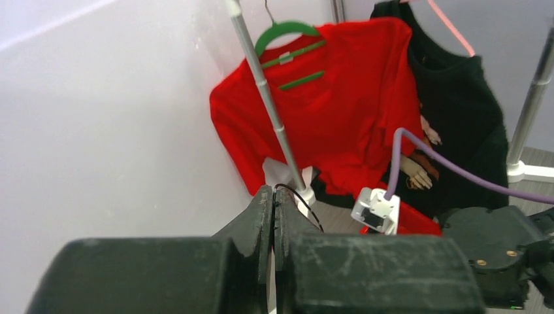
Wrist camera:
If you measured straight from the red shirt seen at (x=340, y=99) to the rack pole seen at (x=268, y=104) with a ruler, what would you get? about 148 millimeters
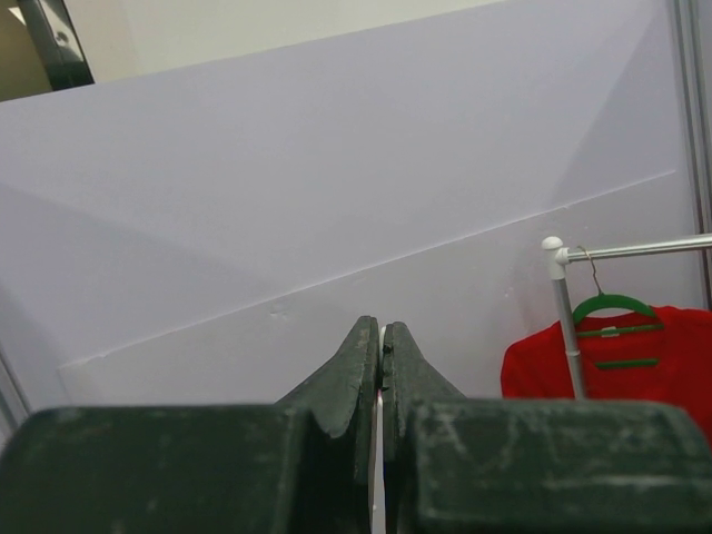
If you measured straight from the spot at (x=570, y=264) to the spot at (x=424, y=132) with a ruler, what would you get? about 310 millimeters
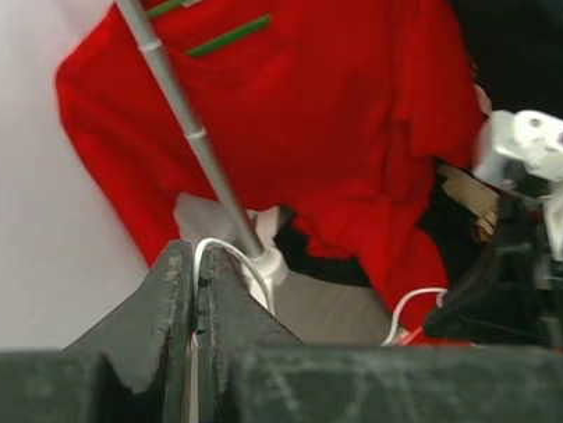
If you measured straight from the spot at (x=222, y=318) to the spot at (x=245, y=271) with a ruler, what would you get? about 726 millimeters
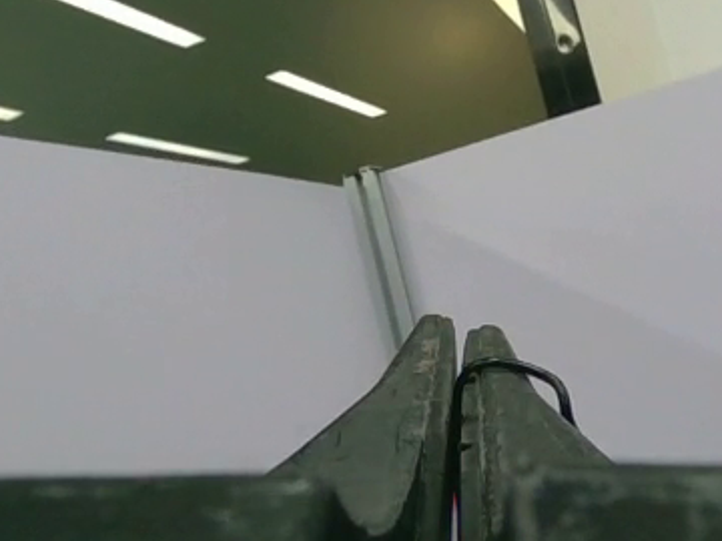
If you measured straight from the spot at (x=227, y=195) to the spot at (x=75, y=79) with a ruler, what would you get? about 635 millimeters
